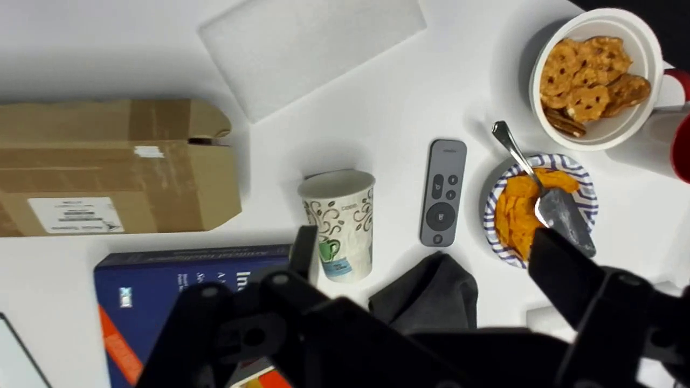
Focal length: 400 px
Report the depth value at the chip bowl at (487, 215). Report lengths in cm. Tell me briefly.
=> Somewhere near 48.9 centimetres.
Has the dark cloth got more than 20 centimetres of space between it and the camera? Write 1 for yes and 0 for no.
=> 1
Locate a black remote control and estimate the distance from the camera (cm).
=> (443, 193), 50.5 centimetres
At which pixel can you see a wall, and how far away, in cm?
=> I don't see the wall anywhere in the frame.
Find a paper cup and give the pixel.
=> (342, 231)
